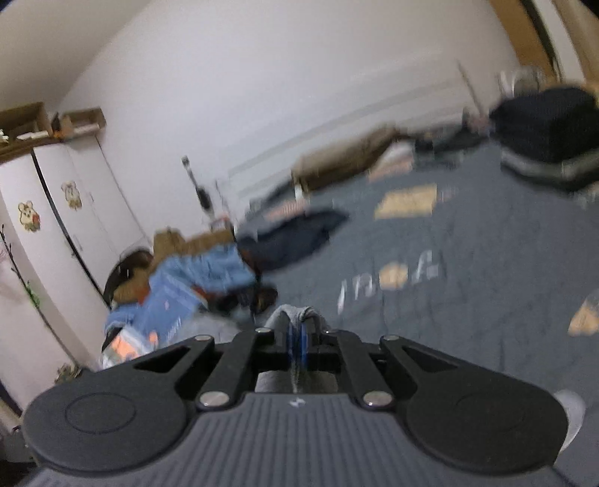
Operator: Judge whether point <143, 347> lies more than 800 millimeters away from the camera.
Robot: Nope
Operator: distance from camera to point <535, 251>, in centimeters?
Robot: Estimated at 33.3 centimeters.
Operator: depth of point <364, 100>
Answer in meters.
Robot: It's 1.491 meters away.
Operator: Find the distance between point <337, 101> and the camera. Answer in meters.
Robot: Close to 1.531 meters.
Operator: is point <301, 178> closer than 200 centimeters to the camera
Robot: Yep
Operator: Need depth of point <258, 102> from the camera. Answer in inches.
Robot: That's 66.2 inches.
